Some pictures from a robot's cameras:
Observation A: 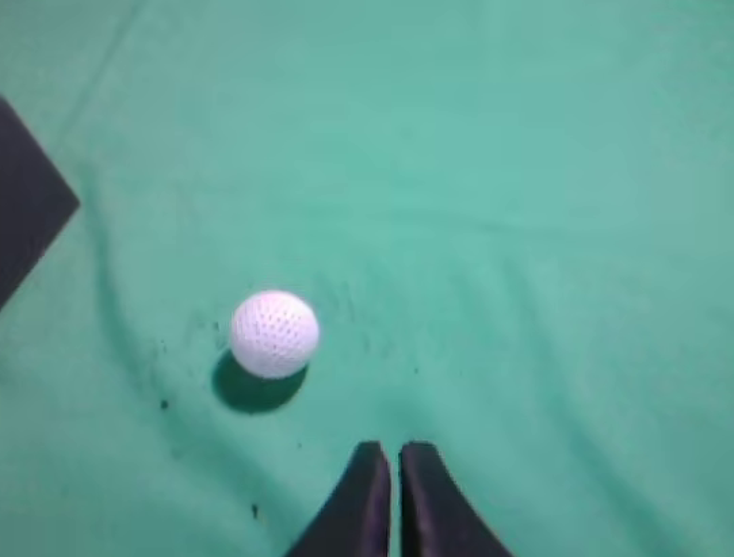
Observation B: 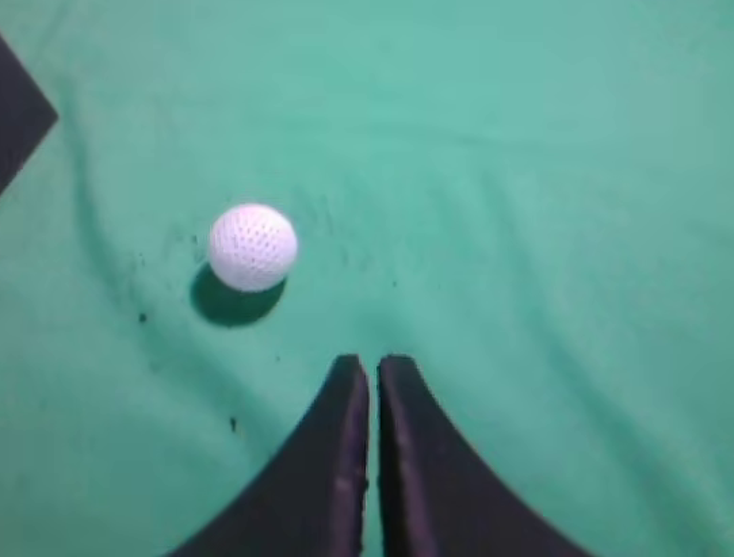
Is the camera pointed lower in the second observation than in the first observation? yes
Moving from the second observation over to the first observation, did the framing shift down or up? up
